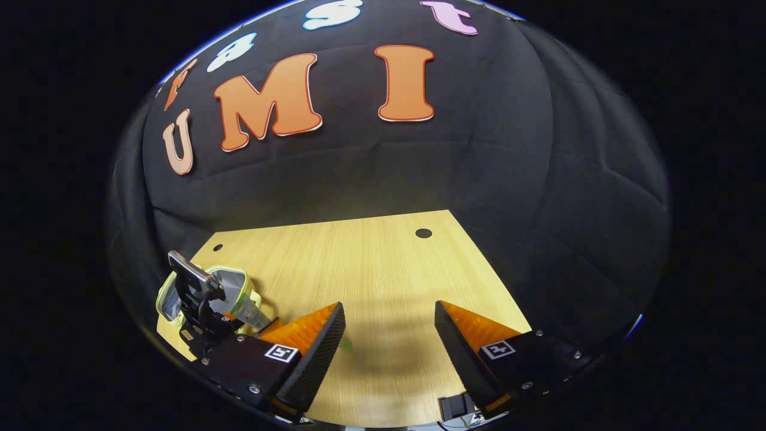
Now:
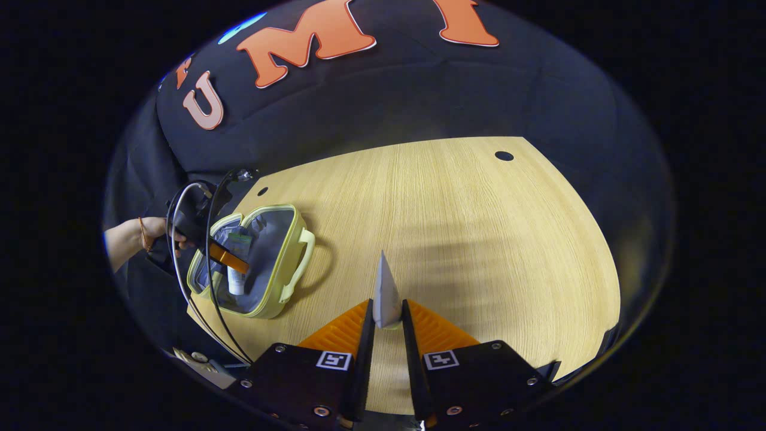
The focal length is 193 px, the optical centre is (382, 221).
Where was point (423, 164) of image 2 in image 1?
[351, 242]
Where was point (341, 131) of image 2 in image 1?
[287, 206]
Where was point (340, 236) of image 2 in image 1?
[280, 299]
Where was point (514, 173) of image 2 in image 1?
[428, 250]
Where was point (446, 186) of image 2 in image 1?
[366, 263]
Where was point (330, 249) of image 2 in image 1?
[272, 308]
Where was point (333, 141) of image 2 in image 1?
[281, 213]
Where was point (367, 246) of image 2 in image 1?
[301, 309]
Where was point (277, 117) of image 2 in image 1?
[237, 183]
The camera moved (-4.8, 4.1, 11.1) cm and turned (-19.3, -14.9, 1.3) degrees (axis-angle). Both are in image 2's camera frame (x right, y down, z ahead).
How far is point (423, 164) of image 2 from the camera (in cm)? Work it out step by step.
In image 1: (351, 242)
Lens distortion: too large to triangulate
Depth ≈ 48.7 cm
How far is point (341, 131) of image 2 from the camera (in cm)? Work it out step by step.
In image 1: (287, 206)
Lens distortion: too large to triangulate
Depth ≈ 53.9 cm
